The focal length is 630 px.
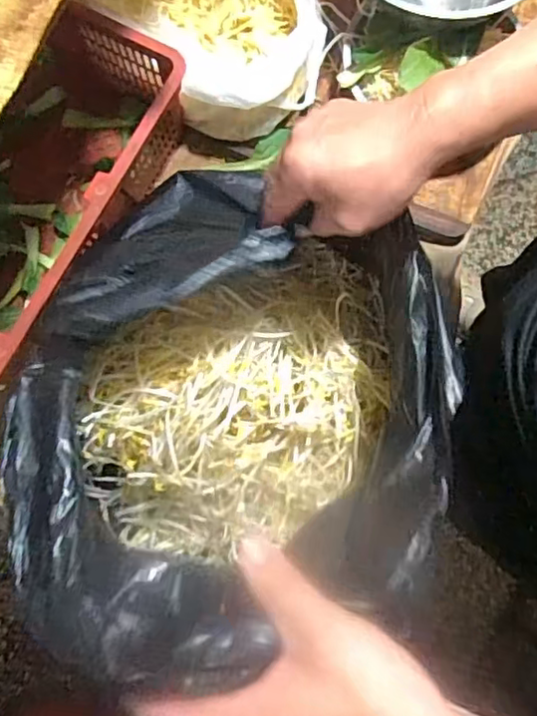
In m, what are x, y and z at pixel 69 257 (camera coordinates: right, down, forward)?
(-0.171, -0.090, 0.532)

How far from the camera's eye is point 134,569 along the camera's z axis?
40.2 cm

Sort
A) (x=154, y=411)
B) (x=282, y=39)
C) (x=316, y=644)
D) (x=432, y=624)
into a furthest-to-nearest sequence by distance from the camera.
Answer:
(x=282, y=39)
(x=154, y=411)
(x=432, y=624)
(x=316, y=644)

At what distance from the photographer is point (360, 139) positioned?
37.0 centimetres

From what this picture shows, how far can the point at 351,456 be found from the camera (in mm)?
596

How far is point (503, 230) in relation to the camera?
1.400 meters

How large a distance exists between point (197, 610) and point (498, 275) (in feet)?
2.179

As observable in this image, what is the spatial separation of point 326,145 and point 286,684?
0.298m

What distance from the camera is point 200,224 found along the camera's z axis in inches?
20.58

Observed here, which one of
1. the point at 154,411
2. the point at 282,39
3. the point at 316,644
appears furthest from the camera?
the point at 282,39

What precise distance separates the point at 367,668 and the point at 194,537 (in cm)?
29.4

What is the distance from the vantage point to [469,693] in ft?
1.269

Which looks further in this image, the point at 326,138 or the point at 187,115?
the point at 187,115

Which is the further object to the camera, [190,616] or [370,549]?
[370,549]

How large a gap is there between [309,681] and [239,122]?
1.580 feet

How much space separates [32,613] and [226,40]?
55.1cm

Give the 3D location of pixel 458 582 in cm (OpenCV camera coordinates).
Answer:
(11.4, 12.8, 41.3)

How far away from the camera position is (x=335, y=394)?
1.876ft

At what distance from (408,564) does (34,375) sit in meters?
0.275

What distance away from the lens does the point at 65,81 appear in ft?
2.134

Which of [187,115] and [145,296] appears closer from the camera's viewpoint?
[145,296]

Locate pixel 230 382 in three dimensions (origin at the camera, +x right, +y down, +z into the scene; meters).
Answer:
(-0.031, 0.014, 0.526)

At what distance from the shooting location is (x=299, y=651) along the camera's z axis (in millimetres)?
363
